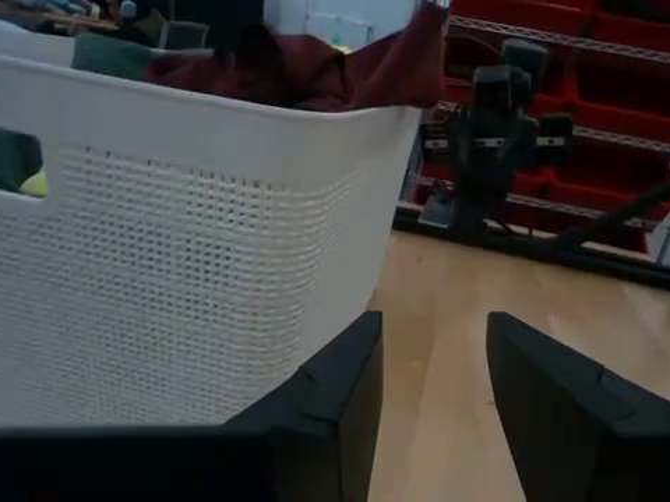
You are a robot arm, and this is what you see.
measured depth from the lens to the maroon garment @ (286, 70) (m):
0.25
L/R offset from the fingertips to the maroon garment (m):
left by 0.07
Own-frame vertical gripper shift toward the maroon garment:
up
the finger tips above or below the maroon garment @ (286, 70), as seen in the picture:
below
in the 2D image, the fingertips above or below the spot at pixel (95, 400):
above
